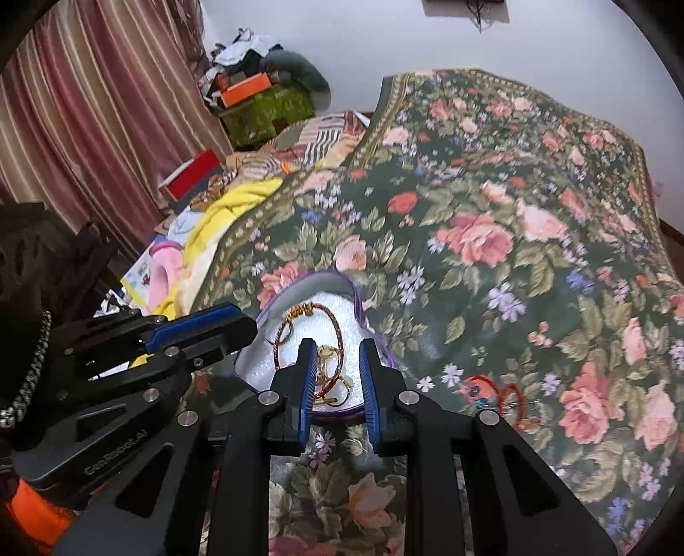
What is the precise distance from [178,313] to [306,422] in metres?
0.333

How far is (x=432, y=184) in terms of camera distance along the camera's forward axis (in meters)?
0.236

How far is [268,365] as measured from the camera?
6.67 inches

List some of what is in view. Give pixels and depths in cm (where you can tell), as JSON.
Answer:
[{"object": "red bracelet", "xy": [497, 391]}, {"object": "braided red-brown cord bracelet", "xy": [337, 332]}, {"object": "floral blanket", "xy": [491, 240], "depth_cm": 17.9}, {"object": "heart-shaped box", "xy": [273, 312], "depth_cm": 18.7}]

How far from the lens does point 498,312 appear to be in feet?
0.505

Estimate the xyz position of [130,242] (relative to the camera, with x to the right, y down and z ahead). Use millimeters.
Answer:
(-1275, -253, 1284)

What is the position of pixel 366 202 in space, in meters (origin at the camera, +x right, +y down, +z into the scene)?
(0.034, -0.082, 0.262)

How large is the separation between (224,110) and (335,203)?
4.993 ft

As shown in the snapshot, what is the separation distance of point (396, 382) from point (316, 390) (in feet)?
0.243

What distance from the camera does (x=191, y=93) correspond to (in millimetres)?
1206

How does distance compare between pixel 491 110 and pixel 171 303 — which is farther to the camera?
pixel 491 110

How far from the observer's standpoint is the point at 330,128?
35.14 inches

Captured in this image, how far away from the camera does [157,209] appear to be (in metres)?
1.360

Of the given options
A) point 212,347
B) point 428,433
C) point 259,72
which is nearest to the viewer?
point 428,433

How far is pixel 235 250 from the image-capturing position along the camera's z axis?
0.928 ft

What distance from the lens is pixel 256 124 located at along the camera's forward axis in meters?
1.306

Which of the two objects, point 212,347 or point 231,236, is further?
point 231,236

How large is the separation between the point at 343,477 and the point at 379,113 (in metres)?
0.643
